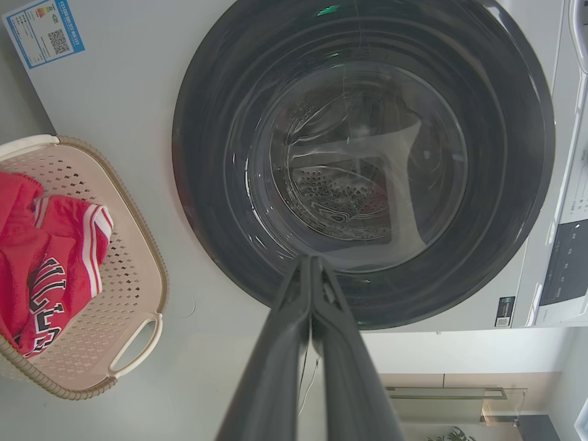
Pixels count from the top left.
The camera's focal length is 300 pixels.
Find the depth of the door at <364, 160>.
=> The camera is 16.6 in from the door at <364, 160>.
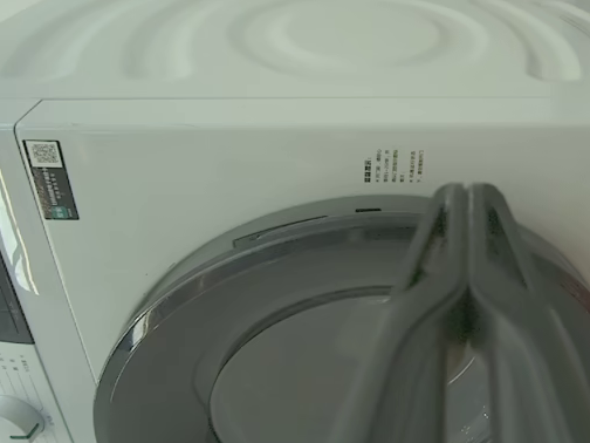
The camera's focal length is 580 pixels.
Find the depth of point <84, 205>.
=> The camera is 18.6 in from point <84, 205>.
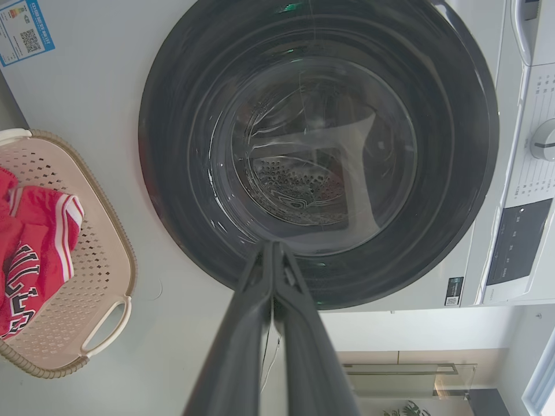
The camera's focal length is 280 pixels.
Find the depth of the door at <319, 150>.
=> The camera is 16.9 in from the door at <319, 150>.
